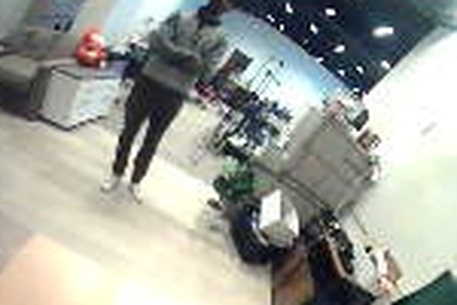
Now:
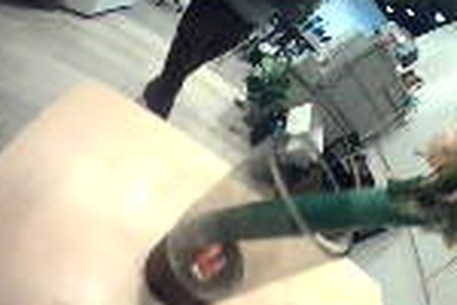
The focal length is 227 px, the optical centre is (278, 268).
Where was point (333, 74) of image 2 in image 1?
[293, 157]
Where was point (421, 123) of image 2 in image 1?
[389, 179]
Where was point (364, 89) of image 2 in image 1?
[326, 163]
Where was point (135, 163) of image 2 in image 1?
out of view
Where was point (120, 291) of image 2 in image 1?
out of view
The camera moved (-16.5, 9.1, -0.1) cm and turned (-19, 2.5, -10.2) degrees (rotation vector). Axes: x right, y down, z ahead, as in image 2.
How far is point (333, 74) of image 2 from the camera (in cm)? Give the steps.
Match in image 1: (293, 157)
Lens distortion: too large to triangulate
Depth ≈ 148.5 cm
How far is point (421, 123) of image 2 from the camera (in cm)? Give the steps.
Match in image 1: (389, 179)
Lens distortion: too large to triangulate
Depth ≈ 162.8 cm
